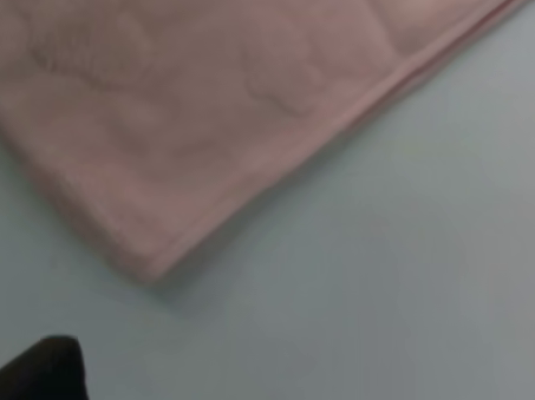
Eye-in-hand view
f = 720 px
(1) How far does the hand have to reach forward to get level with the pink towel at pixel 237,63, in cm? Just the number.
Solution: 13.3
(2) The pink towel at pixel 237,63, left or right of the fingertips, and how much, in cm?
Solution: left: 3.4
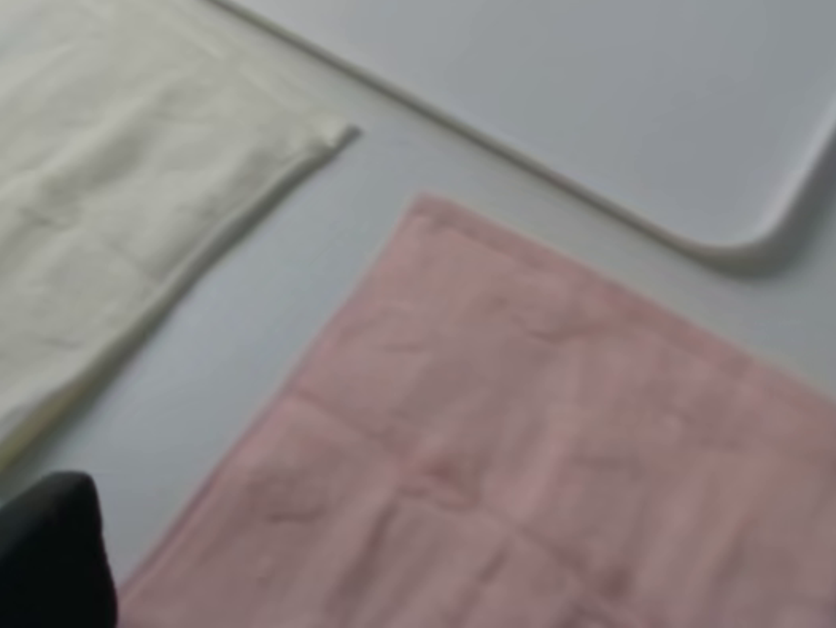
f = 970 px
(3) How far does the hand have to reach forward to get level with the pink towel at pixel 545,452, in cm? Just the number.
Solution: 22.6
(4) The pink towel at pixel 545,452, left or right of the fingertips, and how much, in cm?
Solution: right: 4.2
